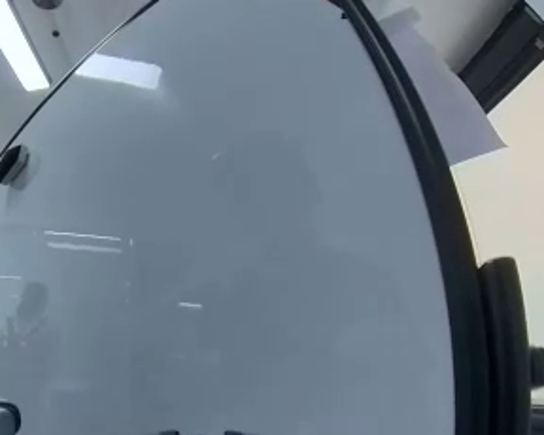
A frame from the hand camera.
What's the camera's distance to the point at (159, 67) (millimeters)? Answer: Its depth is about 369 millimeters.
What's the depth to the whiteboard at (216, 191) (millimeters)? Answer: It's roughly 245 millimeters from the lens.
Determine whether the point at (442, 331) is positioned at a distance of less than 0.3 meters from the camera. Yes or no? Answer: yes
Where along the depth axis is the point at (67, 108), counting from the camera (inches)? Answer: It's about 19.2 inches away.
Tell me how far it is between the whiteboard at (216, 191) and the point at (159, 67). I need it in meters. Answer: 0.248 meters or so.
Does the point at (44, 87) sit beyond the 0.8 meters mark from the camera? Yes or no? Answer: yes
